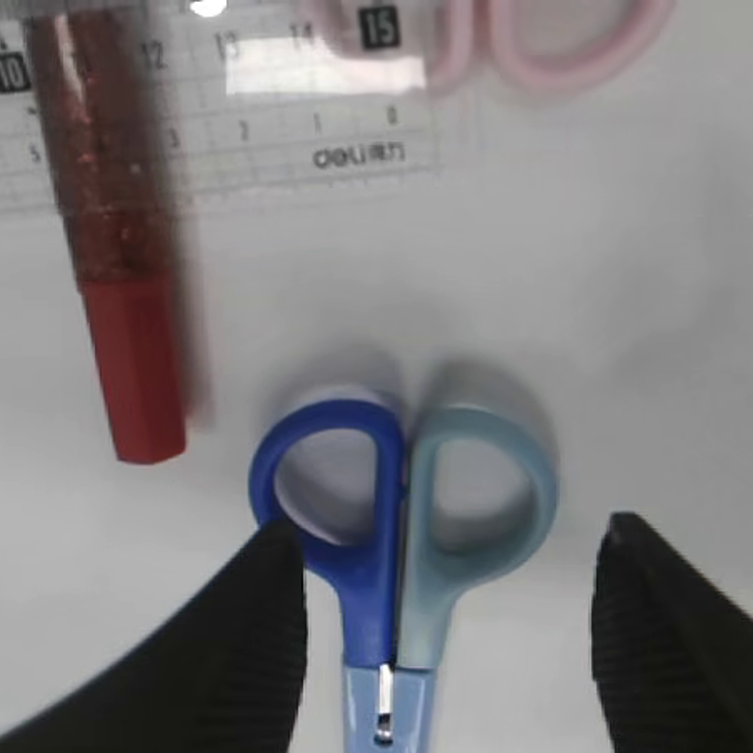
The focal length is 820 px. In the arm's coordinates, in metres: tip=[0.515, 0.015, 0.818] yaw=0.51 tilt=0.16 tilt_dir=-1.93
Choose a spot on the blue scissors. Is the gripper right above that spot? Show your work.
Blue scissors: at (400, 533)
Where the gripper would land: (457, 448)
Offset right in the picture: about -0.010 m
Offset up in the picture: about -0.018 m
Picture right, in the arm's axes = (cos(yaw), sin(yaw)) = (cos(0.51), sin(0.51)) = (0.873, 0.488)
Picture up, in the arm's axes = (-sin(yaw), cos(yaw)) = (-0.488, 0.873)
Move = offset right * picture right + offset up * picture up = -0.010 * (0.873, 0.488) + (-0.018) * (-0.488, 0.873) = (0.000, -0.021) m
New position = tip + move = (0.515, 0.015) + (0.000, -0.021) = (0.515, -0.006) m
Length of the move = sqrt(0.000^2 + (-0.021)^2) = 0.021 m
Lined up (within 0.02 m)? 0.021 >= 0.02, so no
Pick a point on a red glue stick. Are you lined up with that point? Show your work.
Red glue stick: at (117, 284)
Where the gripper would land: (457, 448)
Offset right in the picture: about -0.051 m
Offset up in the picture: about 0.031 m
Picture right, in the arm's axes = (cos(yaw), sin(yaw)) = (cos(0.51), sin(0.51)) = (0.873, 0.488)
Picture up, in the arm's axes = (-sin(yaw), cos(yaw)) = (-0.488, 0.873)
Move = offset right * picture right + offset up * picture up = -0.051 * (0.873, 0.488) + 0.031 * (-0.488, 0.873) = (-0.060, 0.002) m
New position = tip + move = (0.515, 0.015) + (-0.060, 0.002) = (0.455, 0.017) m
Length of the move = sqrt((-0.060)^2 + 0.002^2) = 0.060 m
Lined up (within 0.02 m)? 0.060 >= 0.02, so no
